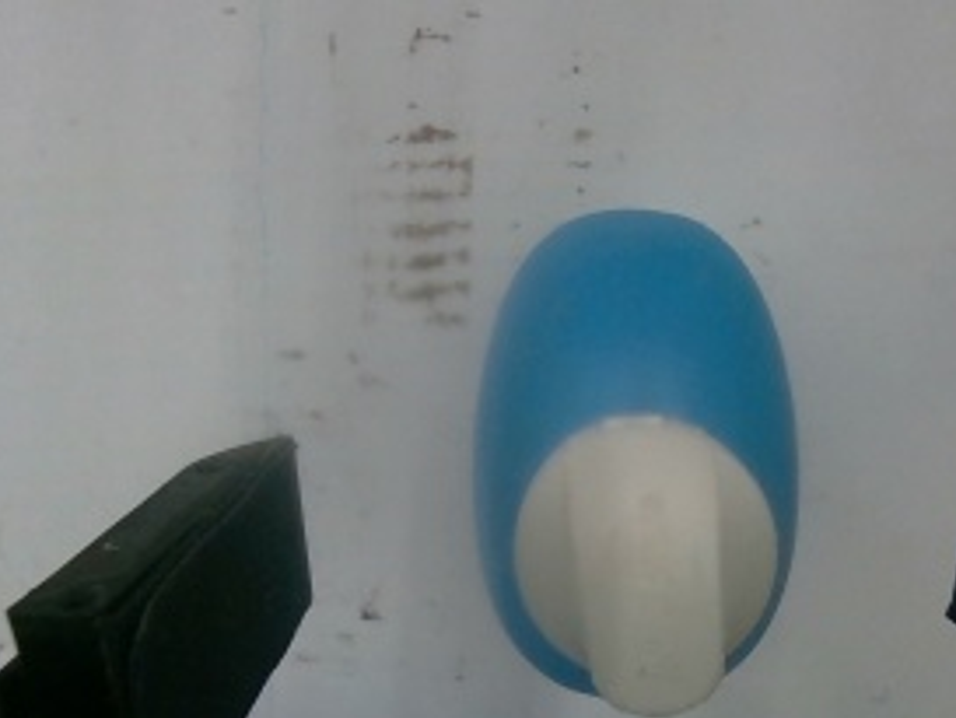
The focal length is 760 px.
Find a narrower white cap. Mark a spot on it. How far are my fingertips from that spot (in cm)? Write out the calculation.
Where the fingertips would meet: at (623, 464), depth ~ 11.2 cm
Narrower white cap: at (642, 520), depth ~ 8.8 cm
Forward = object depth - fingertip depth = 8.8 - 11.2 = -2.4 cm
Right of the fingertips ~ 0.0 cm
Down from the fingertips ~ 0.5 cm
Total distance = sqrt(forward**2 + right**2 + down**2) = sqrt((-2.4)**2 + 0.0**2 + 0.5**2) = 2.5 cm
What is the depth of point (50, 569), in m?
0.30
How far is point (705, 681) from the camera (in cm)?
8.6
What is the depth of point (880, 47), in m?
0.26
